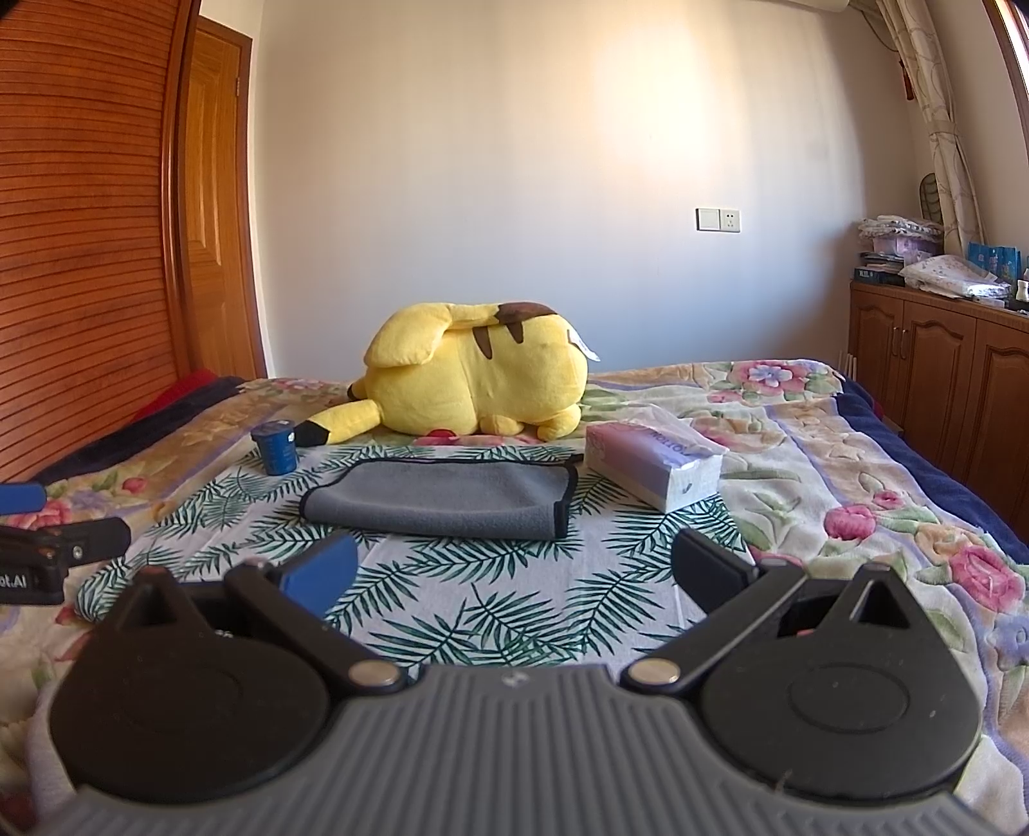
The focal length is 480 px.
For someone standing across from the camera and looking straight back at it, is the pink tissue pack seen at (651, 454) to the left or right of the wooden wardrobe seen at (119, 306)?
left

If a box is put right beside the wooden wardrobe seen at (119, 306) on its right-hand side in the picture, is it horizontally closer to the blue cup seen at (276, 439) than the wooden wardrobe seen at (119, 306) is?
yes

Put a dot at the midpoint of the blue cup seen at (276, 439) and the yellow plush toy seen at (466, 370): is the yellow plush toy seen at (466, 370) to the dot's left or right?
right

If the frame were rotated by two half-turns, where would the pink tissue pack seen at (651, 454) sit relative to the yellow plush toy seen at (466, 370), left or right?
right

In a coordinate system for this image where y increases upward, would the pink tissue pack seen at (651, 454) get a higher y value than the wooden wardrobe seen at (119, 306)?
no

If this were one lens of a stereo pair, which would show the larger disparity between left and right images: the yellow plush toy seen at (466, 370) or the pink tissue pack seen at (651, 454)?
the pink tissue pack

